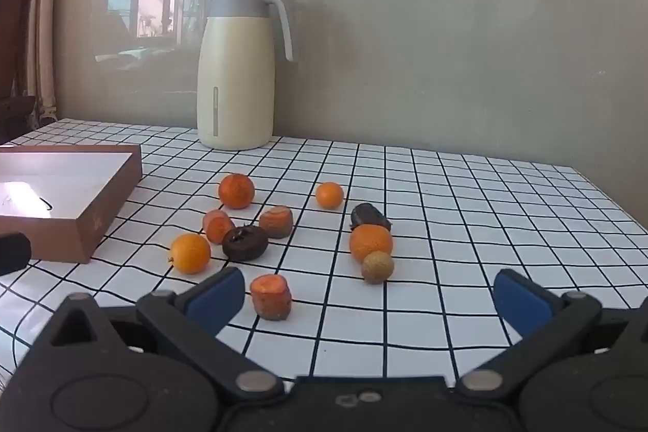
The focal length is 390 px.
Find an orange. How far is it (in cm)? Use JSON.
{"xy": [367, 238], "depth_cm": 33.1}
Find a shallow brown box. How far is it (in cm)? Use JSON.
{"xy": [61, 196], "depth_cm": 36.4}
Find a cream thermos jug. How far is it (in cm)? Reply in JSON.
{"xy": [235, 68], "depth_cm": 54.1}
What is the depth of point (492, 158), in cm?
69.0
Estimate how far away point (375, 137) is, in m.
0.703
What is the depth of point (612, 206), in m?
0.520
